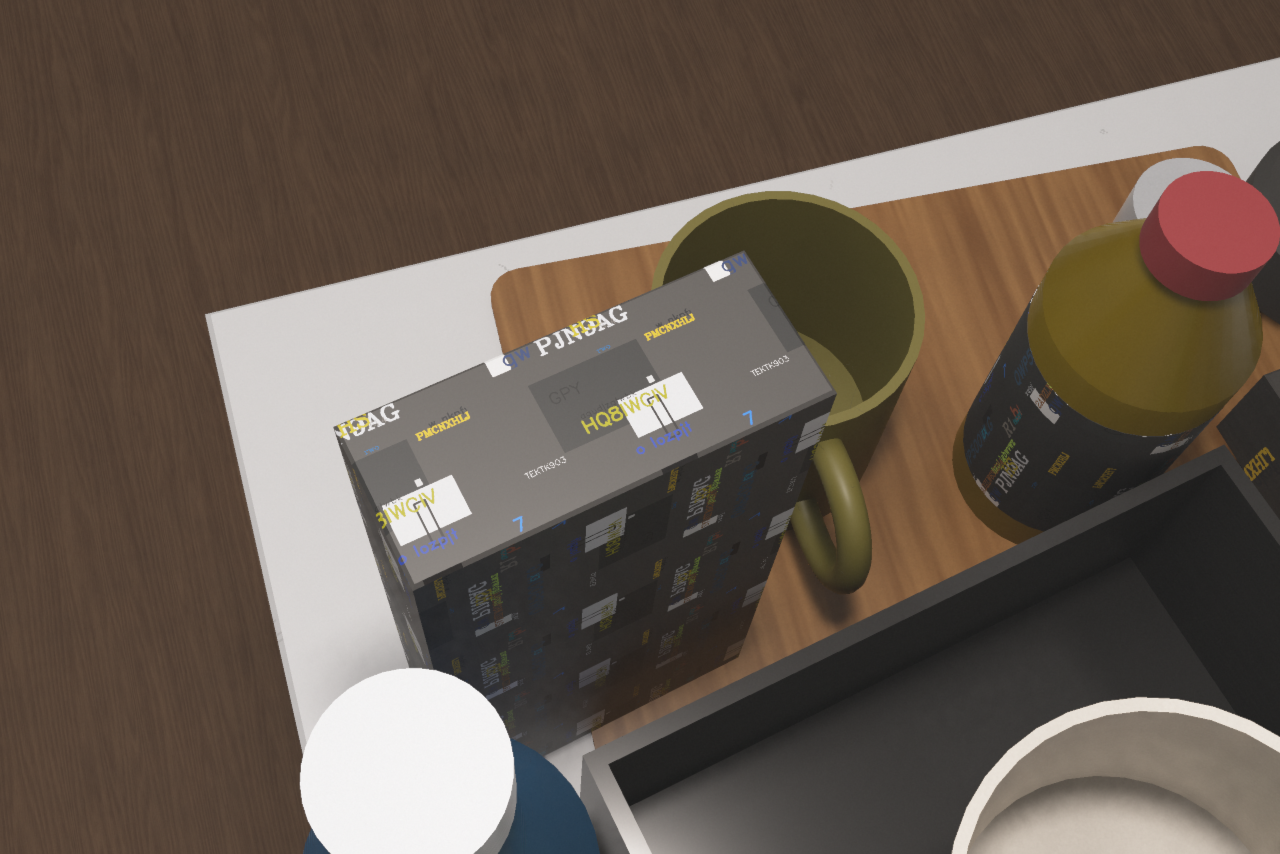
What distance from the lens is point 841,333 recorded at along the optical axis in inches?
19.05

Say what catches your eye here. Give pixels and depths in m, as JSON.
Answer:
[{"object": "bottle", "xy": [1119, 357], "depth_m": 0.379}]

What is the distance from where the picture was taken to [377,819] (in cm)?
20.3

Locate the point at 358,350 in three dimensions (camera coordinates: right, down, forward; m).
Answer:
(-0.096, -0.026, 0.497)

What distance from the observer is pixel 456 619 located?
0.966ft

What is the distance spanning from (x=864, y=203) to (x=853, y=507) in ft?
0.552

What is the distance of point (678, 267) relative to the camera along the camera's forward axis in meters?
0.440

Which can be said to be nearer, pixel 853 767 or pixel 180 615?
pixel 853 767

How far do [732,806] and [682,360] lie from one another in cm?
18.7

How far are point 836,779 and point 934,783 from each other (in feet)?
0.097

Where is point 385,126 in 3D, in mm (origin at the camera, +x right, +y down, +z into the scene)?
(-269, -318, 1543)

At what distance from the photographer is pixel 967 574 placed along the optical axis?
0.388 m

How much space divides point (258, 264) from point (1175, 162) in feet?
3.761

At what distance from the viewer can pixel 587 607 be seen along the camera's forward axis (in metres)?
0.331

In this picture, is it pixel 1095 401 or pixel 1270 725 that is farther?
pixel 1270 725

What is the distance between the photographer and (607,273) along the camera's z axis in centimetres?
51.2

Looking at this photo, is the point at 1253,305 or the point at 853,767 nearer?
the point at 1253,305

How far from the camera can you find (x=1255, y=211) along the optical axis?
35.8 centimetres
